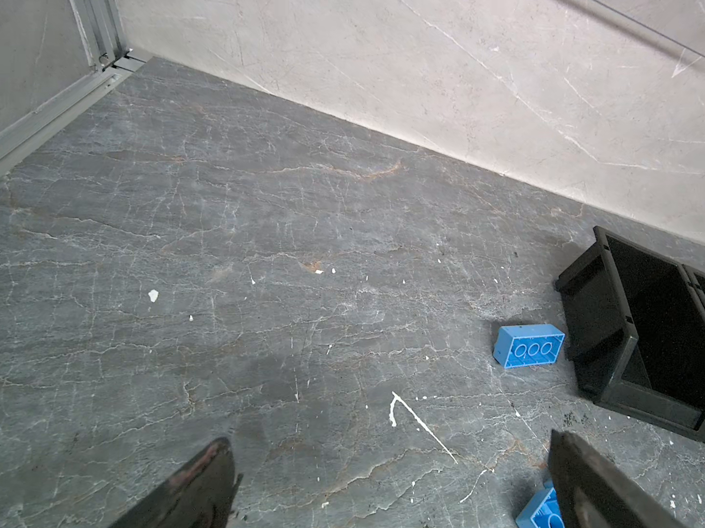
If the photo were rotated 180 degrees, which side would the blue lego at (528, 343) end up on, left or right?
left

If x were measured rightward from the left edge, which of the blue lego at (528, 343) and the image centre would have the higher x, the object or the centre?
the object

